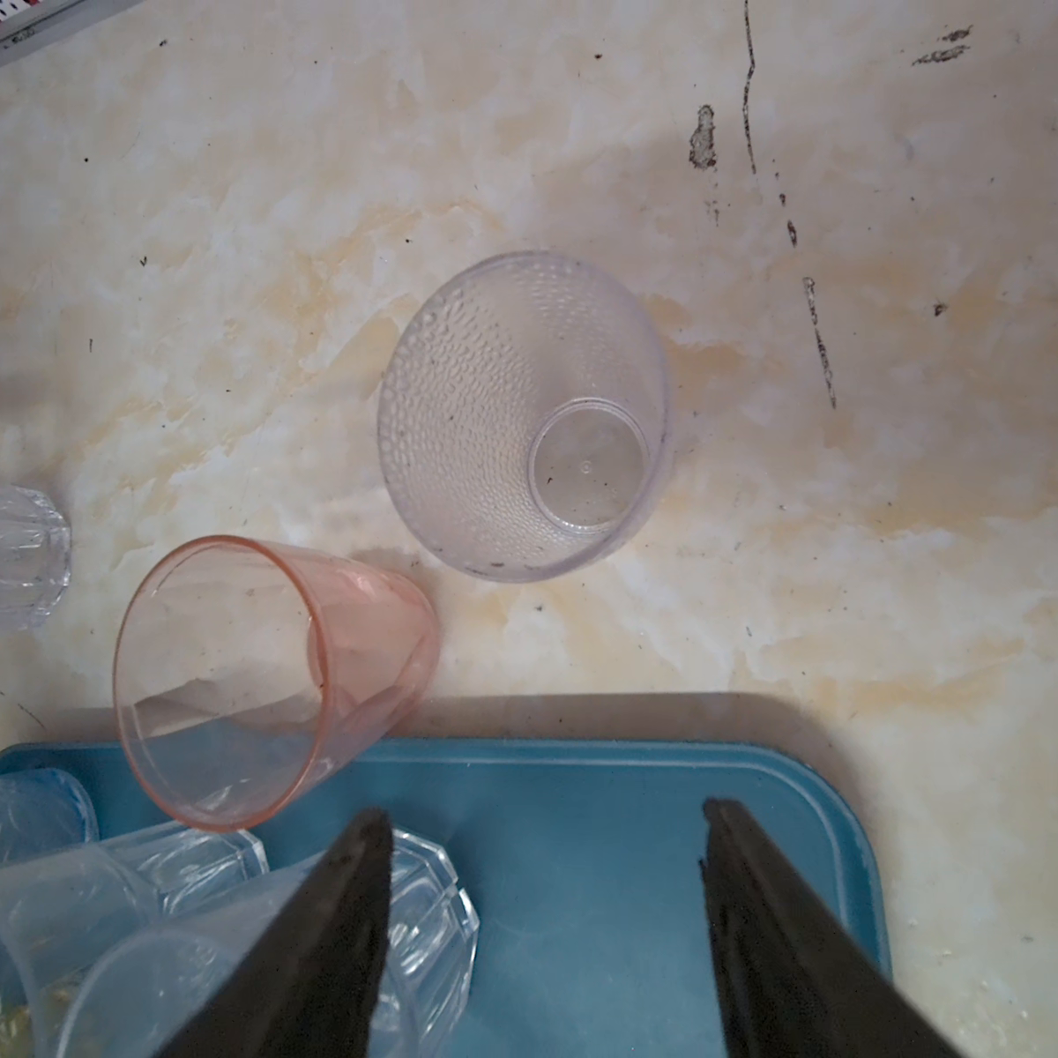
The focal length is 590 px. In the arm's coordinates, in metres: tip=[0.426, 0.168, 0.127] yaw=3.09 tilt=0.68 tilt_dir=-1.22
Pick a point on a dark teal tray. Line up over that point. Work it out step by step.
Dark teal tray: pixel (568, 828)
Spot straight below the gripper: (641, 739)
Error right in the picture ≈ -0.026 m
Error up in the picture ≈ -0.030 m
Picture right, in the arm's axes = (cos(yaw), sin(yaw)) = (cos(3.09), sin(3.09)) = (-0.999, 0.052)
Picture up, in the arm's axes = (-sin(yaw), cos(yaw)) = (-0.052, -0.999)
Move = error right * picture right + error up * picture up = -0.026 * (-0.999, 0.052) + (-0.030) * (-0.052, -0.999) = (0.028, 0.029) m
Target = tip + move = (0.426, 0.168) + (0.028, 0.029) = (0.454, 0.197) m
Length of the move = sqrt(0.028^2 + 0.029^2) = 0.040 m
Already lined up (within 0.02 m)? 0.040 >= 0.02, so no
